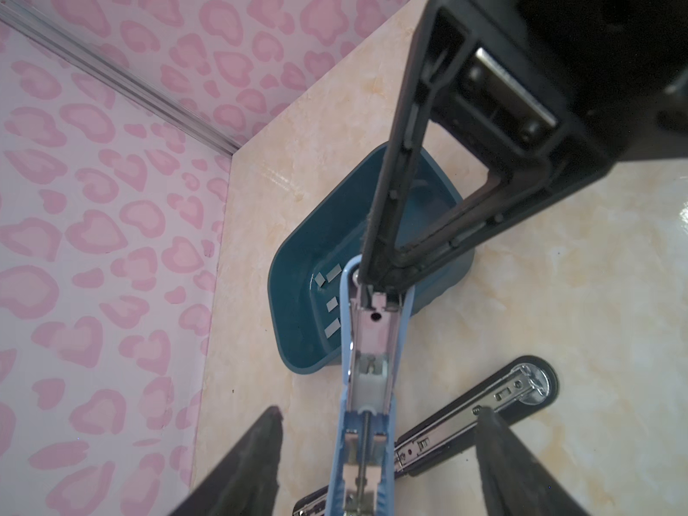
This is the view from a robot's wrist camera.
Query: Is it untrue that the staples located at column 331, row 308 is not right of the long black stapler located at column 450, row 426?
(A) no
(B) yes
Result: (A) no
Query: After a left-right flip of the image, is the long black stapler located at column 450, row 426 to the right or left of the staples located at column 331, row 308?
(A) right
(B) left
Result: (B) left
Query: Counting pixel rows from the top of the image, which of the staples located at column 331, row 308 or the long black stapler located at column 450, row 426 has the lower row index?
(A) the long black stapler
(B) the staples
Result: (B) the staples
